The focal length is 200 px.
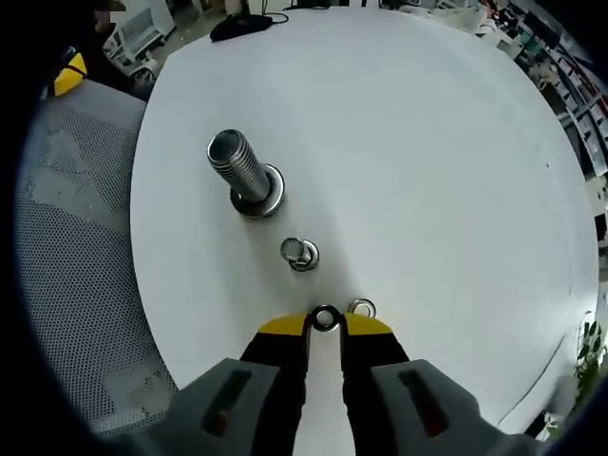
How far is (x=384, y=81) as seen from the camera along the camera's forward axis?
0.169m

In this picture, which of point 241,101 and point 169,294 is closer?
point 169,294

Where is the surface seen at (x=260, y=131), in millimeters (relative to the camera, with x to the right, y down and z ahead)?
(-47, -82, 153)

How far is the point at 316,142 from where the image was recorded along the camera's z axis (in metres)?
0.150

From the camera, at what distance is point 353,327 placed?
0.091 m

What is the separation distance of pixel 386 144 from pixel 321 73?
0.112 m

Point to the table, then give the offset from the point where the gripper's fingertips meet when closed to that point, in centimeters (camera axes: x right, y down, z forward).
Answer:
(427,142), offset (9.2, -13.3, 2.4)

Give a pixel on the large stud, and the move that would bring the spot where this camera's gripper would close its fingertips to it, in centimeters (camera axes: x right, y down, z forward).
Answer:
(241, 171), offset (-4.5, -8.1, -4.4)

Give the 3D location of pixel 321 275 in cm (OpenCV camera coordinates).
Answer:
(0.4, 3.1, 13.0)

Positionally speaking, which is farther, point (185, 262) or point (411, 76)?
point (411, 76)

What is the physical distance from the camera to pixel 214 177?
0.145 meters

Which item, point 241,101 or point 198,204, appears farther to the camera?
point 241,101

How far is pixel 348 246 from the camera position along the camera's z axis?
0.440 feet

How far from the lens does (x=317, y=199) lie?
141 millimetres

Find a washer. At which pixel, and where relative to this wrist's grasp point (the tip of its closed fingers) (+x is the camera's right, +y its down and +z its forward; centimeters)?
(325, 318), offset (-0.5, 0.4, -0.6)

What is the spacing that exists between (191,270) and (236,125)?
0.426 ft

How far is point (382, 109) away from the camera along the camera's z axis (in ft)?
0.520

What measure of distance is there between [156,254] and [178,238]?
0.030m

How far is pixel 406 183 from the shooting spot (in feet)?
0.471

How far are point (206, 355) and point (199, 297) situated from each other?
49 millimetres
